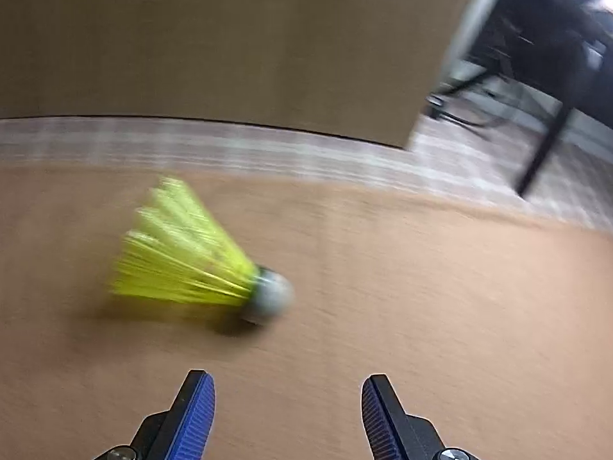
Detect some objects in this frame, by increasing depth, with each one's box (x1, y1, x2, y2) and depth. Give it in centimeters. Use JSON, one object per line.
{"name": "yellow shuttlecock", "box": [111, 178, 292, 323], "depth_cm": 16.0}
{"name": "black tripod", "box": [427, 38, 606, 198], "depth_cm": 23.0}

